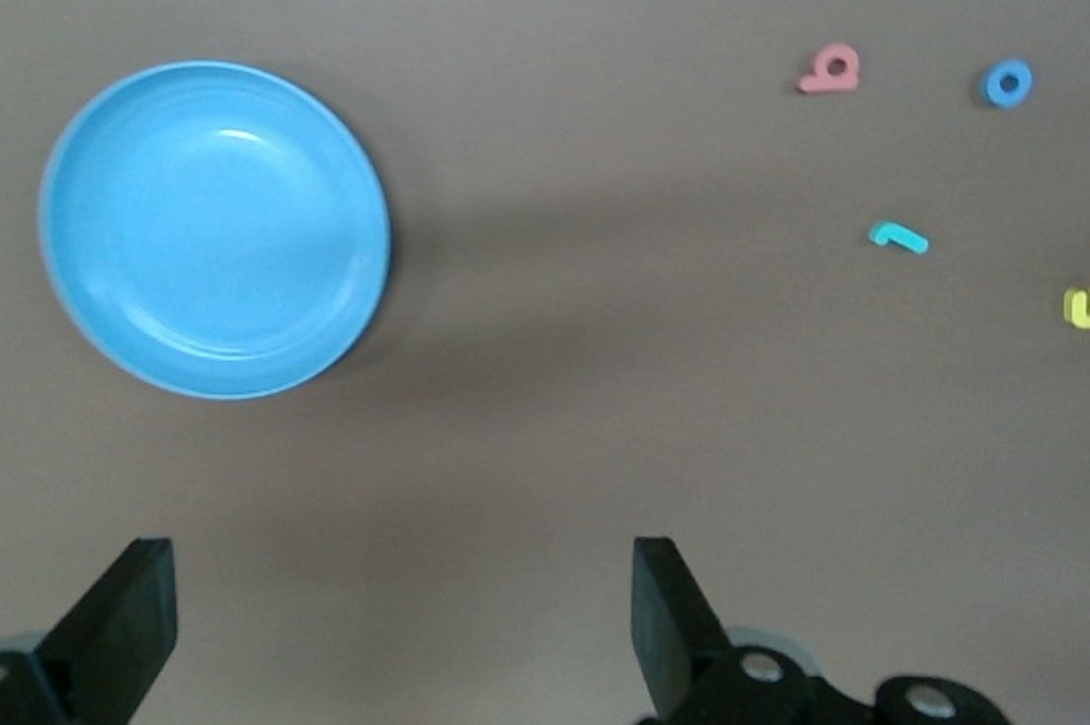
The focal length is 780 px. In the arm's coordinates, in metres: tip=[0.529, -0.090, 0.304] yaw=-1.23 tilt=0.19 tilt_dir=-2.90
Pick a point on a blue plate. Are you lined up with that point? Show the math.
Blue plate: pixel (215, 227)
Where the gripper would land: (446, 224)
Gap right in the picture ≈ -0.136 m
Gap up in the picture ≈ 0.003 m
Picture right, in the arm's axes = (cos(yaw), sin(yaw)) = (cos(-1.23), sin(-1.23)) = (0.334, -0.942)
Picture up, in the arm's axes = (-sin(yaw), cos(yaw)) = (0.942, 0.334)
Move = gap right * picture right + gap up * picture up = -0.136 * (0.334, -0.942) + 0.003 * (0.942, 0.334) = (-0.043, 0.129) m
New position = tip + move = (0.529, -0.090) + (-0.043, 0.129) = (0.486, 0.039) m
Length of the move = sqrt((-0.043)^2 + 0.129^2) = 0.136 m
Lined up (within 0.02 m)? 0.136 >= 0.02, so no
